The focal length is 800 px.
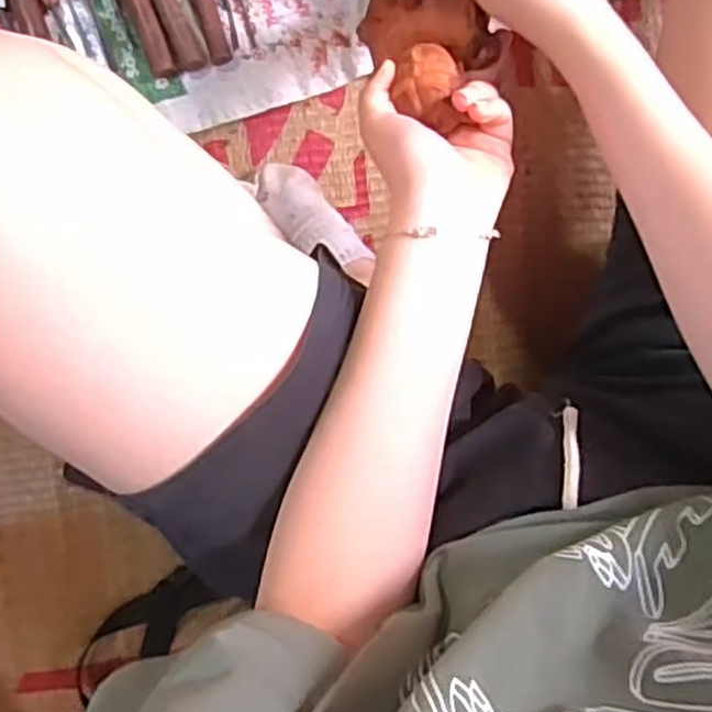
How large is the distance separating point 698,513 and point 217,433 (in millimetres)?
216

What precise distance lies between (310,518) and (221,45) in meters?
0.412

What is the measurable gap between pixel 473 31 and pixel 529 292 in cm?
22.8

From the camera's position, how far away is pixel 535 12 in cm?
39.2

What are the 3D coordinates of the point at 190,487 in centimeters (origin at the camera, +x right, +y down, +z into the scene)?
(-8.2, 6.2, 39.2)

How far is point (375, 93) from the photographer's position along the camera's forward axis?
0.432 m

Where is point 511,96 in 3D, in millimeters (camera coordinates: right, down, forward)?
(120, -206, 613)

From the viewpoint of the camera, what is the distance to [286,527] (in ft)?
1.292

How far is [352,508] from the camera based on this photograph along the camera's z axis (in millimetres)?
388

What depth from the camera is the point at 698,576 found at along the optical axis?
344 mm

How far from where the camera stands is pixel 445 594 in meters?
0.380

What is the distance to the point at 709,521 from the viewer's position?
35.7 centimetres

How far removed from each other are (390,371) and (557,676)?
6.06 inches

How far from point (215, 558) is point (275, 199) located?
301 mm

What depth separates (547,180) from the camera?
2.053 feet

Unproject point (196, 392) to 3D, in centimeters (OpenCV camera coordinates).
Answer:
(-7.4, 1.5, 36.4)

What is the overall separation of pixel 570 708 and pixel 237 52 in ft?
1.717

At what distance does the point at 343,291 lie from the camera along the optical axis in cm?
41.1
